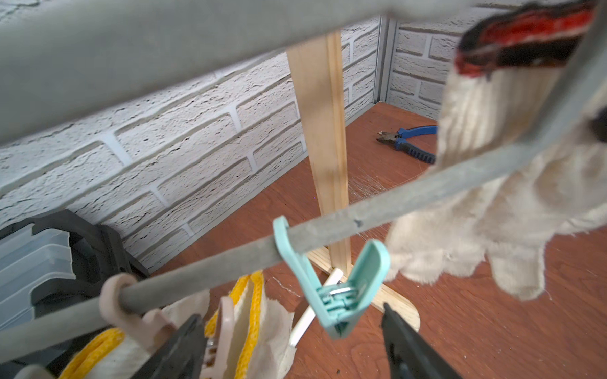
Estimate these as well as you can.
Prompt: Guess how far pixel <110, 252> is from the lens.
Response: 28.1 cm

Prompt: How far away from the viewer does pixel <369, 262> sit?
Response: 8.9 cm

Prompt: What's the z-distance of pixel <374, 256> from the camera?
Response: 8.7 cm

